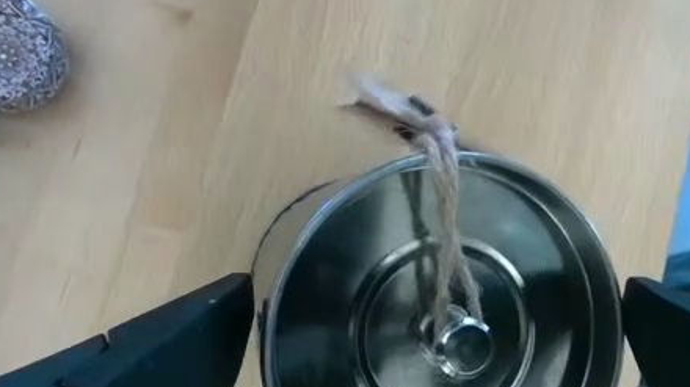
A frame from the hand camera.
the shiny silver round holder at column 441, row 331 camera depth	10.2 cm
